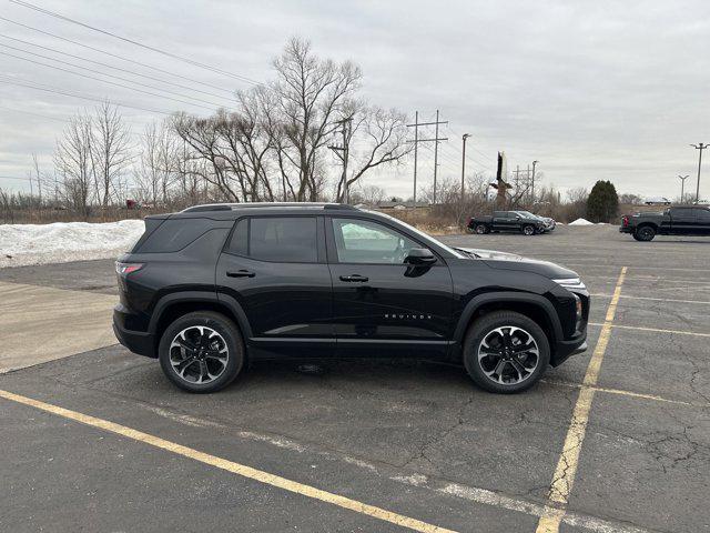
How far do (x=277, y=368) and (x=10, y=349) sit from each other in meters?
3.50

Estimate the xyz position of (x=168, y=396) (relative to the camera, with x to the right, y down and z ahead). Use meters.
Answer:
(-1.74, 1.21, 4.77)

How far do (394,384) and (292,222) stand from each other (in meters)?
1.86

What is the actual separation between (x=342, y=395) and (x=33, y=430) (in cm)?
251

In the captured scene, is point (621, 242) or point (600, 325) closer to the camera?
point (600, 325)

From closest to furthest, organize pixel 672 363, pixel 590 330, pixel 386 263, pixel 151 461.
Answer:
pixel 151 461 < pixel 386 263 < pixel 672 363 < pixel 590 330

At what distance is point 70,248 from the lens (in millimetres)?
16391

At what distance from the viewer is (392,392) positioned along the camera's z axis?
4805mm

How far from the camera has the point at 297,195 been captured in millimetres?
50156

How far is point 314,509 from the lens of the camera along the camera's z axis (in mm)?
2988

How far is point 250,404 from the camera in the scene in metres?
4.54

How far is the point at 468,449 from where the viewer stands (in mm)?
3721

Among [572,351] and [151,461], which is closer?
[151,461]

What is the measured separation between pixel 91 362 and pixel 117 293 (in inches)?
193

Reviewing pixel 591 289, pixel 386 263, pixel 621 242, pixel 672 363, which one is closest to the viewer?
pixel 386 263

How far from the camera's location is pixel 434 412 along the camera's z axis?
435 cm

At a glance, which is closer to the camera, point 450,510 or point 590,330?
point 450,510

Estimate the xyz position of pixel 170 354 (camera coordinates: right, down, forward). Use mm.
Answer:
(-1723, 823, 4789)

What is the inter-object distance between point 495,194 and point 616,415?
51472 millimetres

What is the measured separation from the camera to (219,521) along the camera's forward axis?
2879 mm

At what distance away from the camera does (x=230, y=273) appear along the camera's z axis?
15.5 feet

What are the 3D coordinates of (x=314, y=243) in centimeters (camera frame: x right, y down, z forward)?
(-38, -21, 482)

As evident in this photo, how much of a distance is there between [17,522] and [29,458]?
33.1 inches
